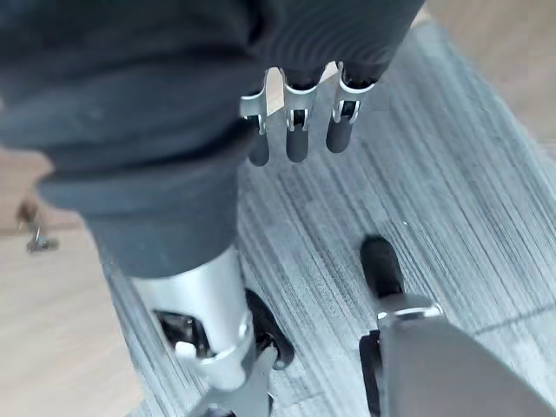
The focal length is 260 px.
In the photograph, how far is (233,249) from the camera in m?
0.10

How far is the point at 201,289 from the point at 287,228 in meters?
0.49

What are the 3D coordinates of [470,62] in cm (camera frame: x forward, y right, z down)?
(47.7, 36.5, -28.6)

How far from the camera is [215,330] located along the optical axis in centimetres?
11.7

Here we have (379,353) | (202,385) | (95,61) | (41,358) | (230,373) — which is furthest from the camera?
(202,385)

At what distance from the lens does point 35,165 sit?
0.57m

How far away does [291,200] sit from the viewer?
0.58 metres

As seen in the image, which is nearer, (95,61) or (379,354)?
(95,61)

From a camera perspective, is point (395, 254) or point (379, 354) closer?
point (379, 354)

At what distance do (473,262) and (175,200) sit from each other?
24.03 inches

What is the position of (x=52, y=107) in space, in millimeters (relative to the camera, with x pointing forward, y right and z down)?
(51, -42, -22)

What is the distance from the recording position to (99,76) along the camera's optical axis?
4.8 cm

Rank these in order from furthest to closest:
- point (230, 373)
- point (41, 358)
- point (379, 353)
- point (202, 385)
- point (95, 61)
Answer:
point (202, 385) → point (41, 358) → point (379, 353) → point (230, 373) → point (95, 61)

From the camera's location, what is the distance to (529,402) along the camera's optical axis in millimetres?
106

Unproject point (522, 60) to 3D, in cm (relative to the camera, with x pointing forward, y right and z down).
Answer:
(34.8, 34.2, -21.5)

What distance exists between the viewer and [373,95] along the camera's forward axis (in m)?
0.52

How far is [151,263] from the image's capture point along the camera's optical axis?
0.08m

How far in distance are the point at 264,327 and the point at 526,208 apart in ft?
1.84

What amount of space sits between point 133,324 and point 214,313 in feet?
2.37

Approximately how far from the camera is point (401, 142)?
0.52 metres

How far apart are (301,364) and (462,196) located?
1.595ft

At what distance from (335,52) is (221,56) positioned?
3.3 cm

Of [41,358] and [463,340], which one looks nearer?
[463,340]
